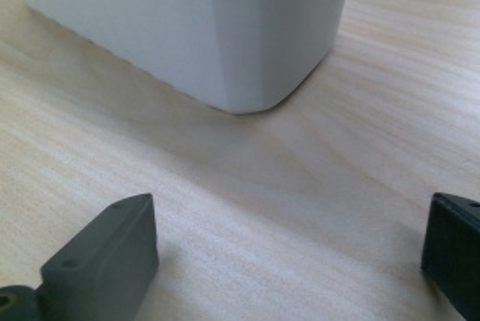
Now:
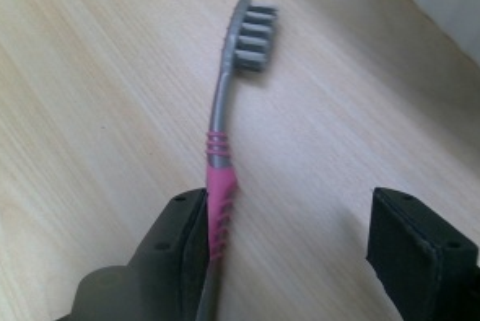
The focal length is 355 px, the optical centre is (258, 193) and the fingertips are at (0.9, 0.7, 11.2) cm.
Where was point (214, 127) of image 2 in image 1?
out of view
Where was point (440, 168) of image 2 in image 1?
[154, 185]
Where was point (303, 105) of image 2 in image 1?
[4, 161]
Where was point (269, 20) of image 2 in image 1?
out of view
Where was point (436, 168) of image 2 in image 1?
[150, 186]
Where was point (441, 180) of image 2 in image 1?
[156, 195]
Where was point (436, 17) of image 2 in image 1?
[129, 58]
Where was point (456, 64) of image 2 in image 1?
[160, 92]
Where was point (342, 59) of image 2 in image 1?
[48, 111]
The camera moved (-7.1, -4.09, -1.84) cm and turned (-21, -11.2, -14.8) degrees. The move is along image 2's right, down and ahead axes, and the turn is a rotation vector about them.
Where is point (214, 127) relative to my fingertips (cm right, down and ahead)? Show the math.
Match in image 1: out of view, so can't triangulate
Depth by eye: about 13.9 cm
Right of the camera = (x - centre x) * depth / focal length = (214 - 258) * 13.9 / 355 = -1.7 cm
Down from the camera = (y - centre y) * depth / focal length = (127 - 193) * 13.9 / 355 = -2.6 cm
Offset = (right, down, depth) - fingertips = (-1.7, -2.6, 13.9) - (0.9, 0.7, 11.2) = (-2.6, -3.3, 2.7) cm
If I closed now, would that point be between the fingertips? no
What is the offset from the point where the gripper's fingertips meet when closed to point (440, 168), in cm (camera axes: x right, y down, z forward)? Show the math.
Match in image 1: (154, 185)
Lens distortion: small
Corrected for the turn = (154, 185) rotated by (21, 11.2, 14.8) degrees = (243, 32)
Shift in x = 243 - 440 = -197 px
Pixels from centre = 243 - 258 = -15 px
Depth = (focal length * move right - pixels from centre * move ahead) / shift = (355 * (-7.1) - (-15) * (-1.84)) / (-197) = (-2520.5 - 27.6) / (-197) = -2548.1 / (-197) = 12.9 cm
Right of the camera = (x - centre x) * depth / focal length = (440 - 258) * 12.9 / 355 = 6.6 cm
Down from the camera = (y - centre y) * depth / focal length = (168 - 193) * 12.9 / 355 = -0.9 cm
Offset = (right, down, depth) - fingertips = (6.6, -0.9, 12.9) - (0.9, 0.7, 11.2) = (5.7, -1.6, 1.7) cm
If I closed now, would that point be between the fingertips? no
